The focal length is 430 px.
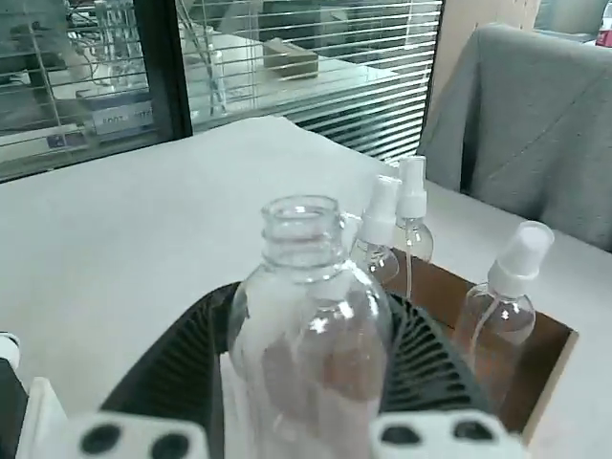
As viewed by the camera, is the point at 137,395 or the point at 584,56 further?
the point at 584,56

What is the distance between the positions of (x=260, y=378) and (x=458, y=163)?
584 mm

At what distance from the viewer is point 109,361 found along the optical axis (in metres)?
0.365

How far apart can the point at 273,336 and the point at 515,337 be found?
0.217m

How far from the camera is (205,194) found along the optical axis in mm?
597

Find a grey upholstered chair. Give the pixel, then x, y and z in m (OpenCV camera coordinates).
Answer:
[535,125], at (0.268, -0.126, 0.525)

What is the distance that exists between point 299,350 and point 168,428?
1.52 inches

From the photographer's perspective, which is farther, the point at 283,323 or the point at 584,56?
the point at 584,56

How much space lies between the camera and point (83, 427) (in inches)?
2.88

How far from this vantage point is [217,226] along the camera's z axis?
1.772ft

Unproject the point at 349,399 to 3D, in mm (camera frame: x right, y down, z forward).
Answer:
(9, 44, 111)

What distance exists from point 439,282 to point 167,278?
0.893 ft

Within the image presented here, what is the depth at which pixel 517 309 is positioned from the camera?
263mm

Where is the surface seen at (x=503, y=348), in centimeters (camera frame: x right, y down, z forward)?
(12.1, 7.6, 27.7)

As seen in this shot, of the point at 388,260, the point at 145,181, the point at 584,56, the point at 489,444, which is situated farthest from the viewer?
the point at 145,181

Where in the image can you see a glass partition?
(57, 86)

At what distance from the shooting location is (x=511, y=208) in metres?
0.607

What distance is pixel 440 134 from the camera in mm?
629

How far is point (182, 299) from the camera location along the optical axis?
0.425 metres
